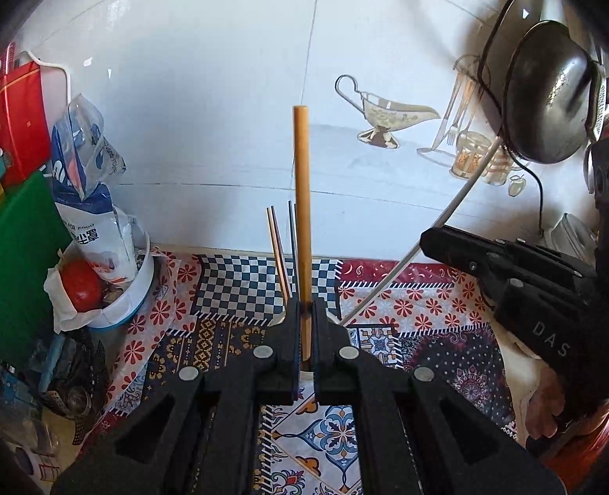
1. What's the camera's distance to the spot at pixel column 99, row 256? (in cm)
21.7
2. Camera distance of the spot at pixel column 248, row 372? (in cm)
6.8
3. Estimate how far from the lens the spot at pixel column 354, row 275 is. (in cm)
41.9
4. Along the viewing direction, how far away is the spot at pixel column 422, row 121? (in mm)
238
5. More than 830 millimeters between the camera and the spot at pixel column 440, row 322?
No
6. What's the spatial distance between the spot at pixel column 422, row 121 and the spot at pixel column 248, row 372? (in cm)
30.3
